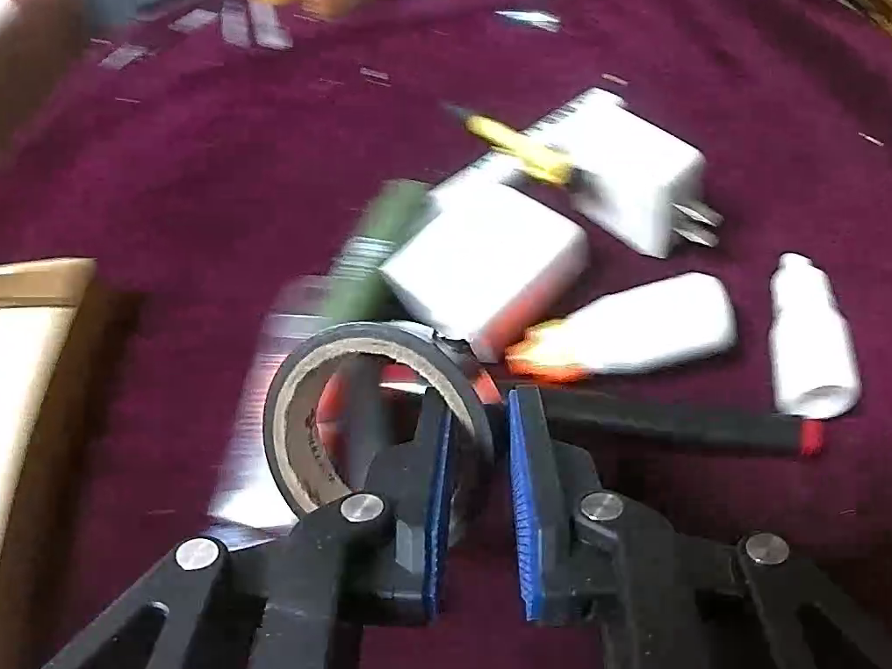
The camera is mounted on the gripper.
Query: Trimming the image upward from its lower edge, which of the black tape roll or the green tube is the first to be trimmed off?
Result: The black tape roll.
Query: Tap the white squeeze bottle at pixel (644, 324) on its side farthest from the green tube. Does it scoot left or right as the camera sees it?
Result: Left.
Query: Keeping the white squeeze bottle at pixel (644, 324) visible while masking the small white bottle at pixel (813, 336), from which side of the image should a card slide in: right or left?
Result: Right.
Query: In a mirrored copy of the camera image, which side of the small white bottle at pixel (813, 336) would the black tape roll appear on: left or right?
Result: Right.
